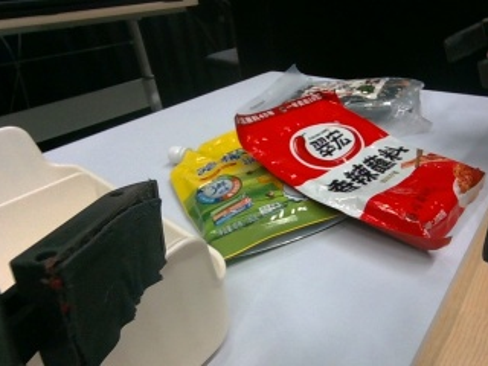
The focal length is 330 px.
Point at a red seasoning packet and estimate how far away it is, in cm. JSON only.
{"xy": [397, 186], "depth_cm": 27.7}
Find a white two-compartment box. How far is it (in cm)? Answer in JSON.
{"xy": [16, 208], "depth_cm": 22.4}
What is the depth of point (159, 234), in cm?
8.3
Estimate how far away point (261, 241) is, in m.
0.242
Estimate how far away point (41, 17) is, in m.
1.025
